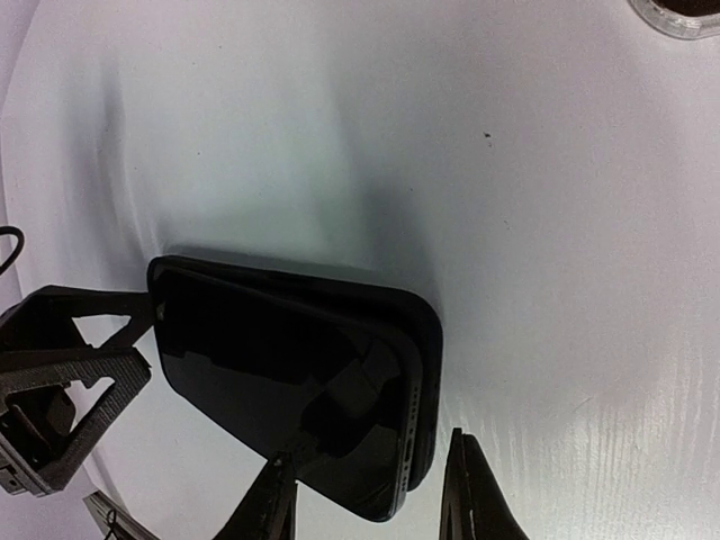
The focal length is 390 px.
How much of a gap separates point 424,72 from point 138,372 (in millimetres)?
152

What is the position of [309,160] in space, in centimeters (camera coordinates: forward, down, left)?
(12.8, -3.8, 1.4)

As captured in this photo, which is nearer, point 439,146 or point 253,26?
point 439,146

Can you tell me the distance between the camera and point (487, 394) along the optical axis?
0.11m

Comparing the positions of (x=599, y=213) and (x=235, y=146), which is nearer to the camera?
(x=599, y=213)

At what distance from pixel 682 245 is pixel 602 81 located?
0.05 m

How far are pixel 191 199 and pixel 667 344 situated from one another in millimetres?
190

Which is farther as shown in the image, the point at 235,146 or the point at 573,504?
the point at 235,146

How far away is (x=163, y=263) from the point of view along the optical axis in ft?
0.57

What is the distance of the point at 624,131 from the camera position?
2.99 inches

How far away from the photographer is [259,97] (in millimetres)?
134

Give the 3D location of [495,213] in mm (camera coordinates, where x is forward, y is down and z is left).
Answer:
(100, -16, -39)

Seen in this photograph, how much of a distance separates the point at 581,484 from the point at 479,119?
11.8cm

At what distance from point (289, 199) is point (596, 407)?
122mm

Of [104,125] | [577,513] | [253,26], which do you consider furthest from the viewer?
[104,125]

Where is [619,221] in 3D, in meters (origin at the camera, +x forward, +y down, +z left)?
(0.082, -0.013, -0.068)

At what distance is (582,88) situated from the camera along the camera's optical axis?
0.260ft

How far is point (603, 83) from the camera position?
76mm

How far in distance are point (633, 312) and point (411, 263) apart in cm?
6.7

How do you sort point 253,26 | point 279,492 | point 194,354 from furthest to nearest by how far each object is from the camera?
point 194,354, point 253,26, point 279,492

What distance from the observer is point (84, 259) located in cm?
26.4

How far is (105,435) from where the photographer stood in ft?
1.18

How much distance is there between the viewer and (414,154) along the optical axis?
10.8 centimetres
